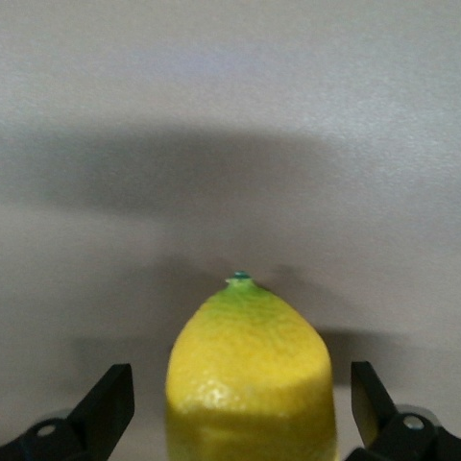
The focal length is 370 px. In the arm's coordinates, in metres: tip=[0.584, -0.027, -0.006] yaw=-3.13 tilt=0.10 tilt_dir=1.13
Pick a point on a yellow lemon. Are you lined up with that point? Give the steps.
Yellow lemon: pixel (248, 376)
Spot straight below the gripper: (242, 367)
Offset right in the picture: about 0.006 m
Offset up in the picture: about 0.026 m (measured parallel to the ground, though from here the point appears below the landing spot)
Picture right, in the arm's axes = (cos(yaw), sin(yaw)) = (cos(-3.13), sin(-3.13)) = (-1.000, -0.012)
Picture up, in the arm's axes = (-sin(yaw), cos(yaw)) = (0.012, -1.000)
Move = offset right * picture right + offset up * picture up = 0.006 * (-1.000, -0.012) + 0.026 * (0.012, -1.000) = (-0.006, -0.026) m
Goal = tip + move = (0.584, -0.027) + (-0.006, -0.026) = (0.578, -0.053) m
Distance to move = sqrt((-0.006)^2 + (-0.026)^2) = 0.027 m
Lined up (within 0.02 m)? 0.027 >= 0.02, so no
